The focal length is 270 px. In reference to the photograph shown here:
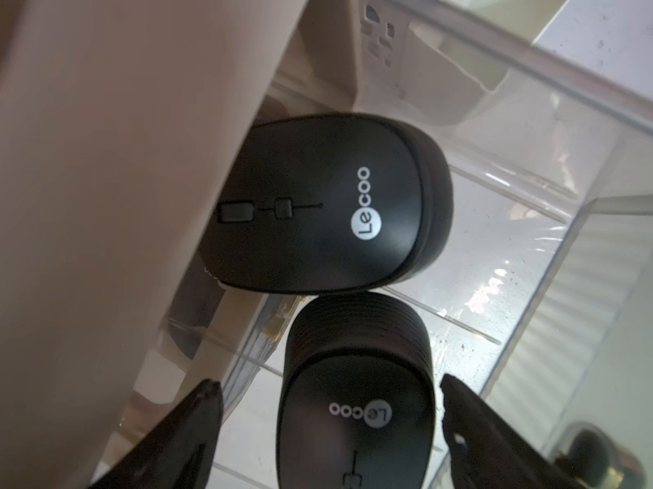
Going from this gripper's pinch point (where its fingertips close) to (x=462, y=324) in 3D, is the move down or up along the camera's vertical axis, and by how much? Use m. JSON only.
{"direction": "down", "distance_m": 0.024}

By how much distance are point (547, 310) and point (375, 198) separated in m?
0.27

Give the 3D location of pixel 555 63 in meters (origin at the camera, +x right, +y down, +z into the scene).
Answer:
(0.207, -0.154, 0.244)

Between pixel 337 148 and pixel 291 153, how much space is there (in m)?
0.01

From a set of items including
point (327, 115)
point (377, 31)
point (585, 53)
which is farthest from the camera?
point (585, 53)

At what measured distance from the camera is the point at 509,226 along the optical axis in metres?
0.26

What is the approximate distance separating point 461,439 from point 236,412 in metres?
0.30

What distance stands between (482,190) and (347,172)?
0.22 meters

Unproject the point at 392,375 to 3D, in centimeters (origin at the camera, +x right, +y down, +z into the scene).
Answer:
(2.2, 4.1, 9.3)

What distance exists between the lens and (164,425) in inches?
2.92

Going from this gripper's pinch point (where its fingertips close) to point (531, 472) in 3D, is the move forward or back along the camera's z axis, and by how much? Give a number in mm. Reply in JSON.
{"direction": "back", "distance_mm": 38}

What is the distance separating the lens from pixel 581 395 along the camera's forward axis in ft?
0.84

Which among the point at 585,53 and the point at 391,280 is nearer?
the point at 391,280

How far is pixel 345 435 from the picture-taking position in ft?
0.32

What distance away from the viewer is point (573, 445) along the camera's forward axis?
25.9cm

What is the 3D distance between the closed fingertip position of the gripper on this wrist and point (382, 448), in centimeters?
2.6

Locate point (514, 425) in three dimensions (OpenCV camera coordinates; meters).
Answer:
(0.182, 0.164, 0.267)

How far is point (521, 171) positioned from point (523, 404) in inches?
8.20

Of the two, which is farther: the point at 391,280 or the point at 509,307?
the point at 509,307

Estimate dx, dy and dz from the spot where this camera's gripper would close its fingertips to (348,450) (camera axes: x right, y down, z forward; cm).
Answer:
(0.7, 2.0, 0.2)

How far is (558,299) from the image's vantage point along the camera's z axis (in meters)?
0.25

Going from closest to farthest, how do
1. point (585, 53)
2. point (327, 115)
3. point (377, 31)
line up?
point (327, 115) → point (377, 31) → point (585, 53)

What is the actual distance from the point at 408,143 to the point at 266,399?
30.5 centimetres

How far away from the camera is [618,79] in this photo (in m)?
0.24

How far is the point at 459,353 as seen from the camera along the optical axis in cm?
27.1

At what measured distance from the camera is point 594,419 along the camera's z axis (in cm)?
25.5
